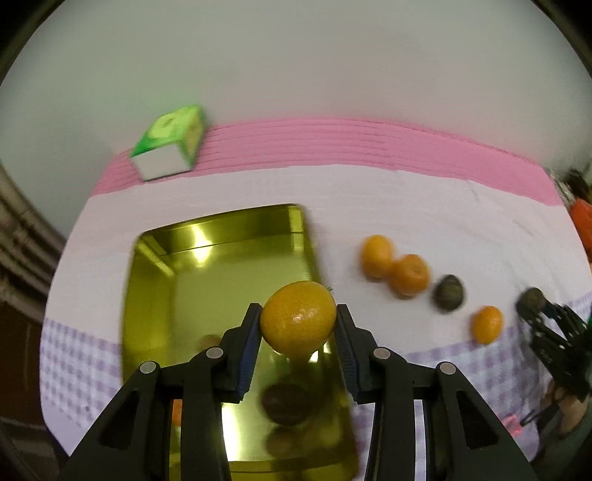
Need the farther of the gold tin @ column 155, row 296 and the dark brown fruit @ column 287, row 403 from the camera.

the gold tin

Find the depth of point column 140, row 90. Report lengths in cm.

about 26.0 centimeters

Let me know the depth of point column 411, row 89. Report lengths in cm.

about 29.0 centimeters

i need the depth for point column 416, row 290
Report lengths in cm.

about 18.1 centimeters

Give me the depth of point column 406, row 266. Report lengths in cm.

about 18.4 centimeters

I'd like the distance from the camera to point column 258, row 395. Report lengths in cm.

about 16.0 centimeters

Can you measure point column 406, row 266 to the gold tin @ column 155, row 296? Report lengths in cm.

about 24.7 centimeters

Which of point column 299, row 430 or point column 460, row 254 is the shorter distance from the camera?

point column 299, row 430

